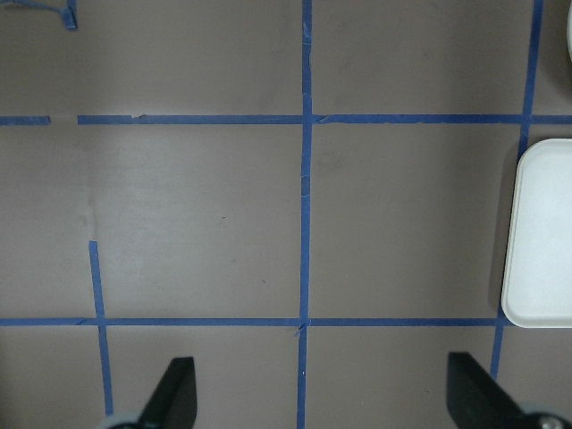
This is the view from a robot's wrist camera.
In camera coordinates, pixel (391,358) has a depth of 0.515 meters.
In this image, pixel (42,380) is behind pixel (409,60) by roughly 0.085 meters.
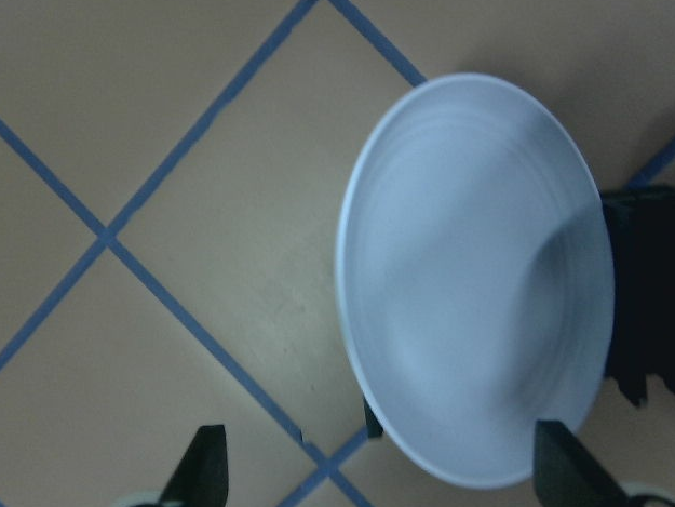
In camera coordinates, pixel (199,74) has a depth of 0.354 meters.
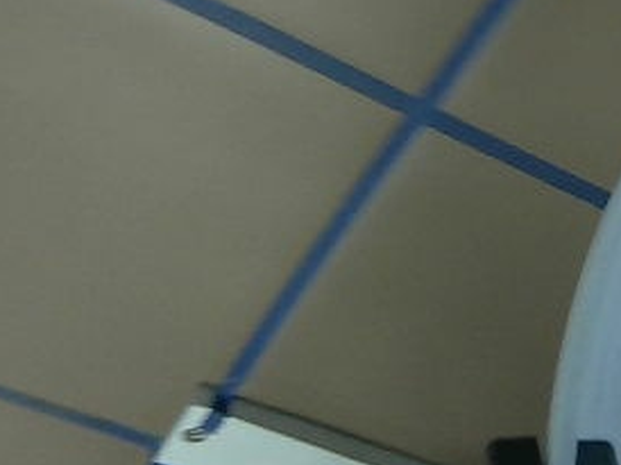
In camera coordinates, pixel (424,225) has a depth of 0.481 meters.
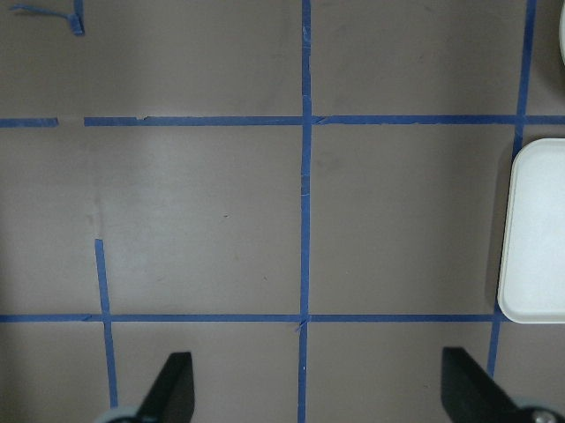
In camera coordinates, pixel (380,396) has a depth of 0.531 meters.
